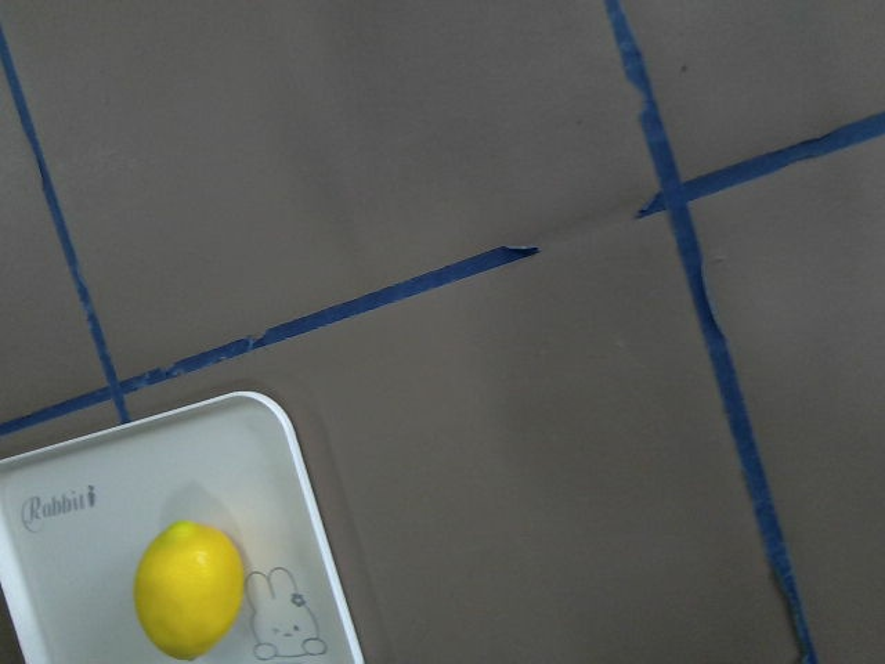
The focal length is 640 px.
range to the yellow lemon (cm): 38.5
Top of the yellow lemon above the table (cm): 6.9
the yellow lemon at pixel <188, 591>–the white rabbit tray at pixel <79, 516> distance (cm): 16.5
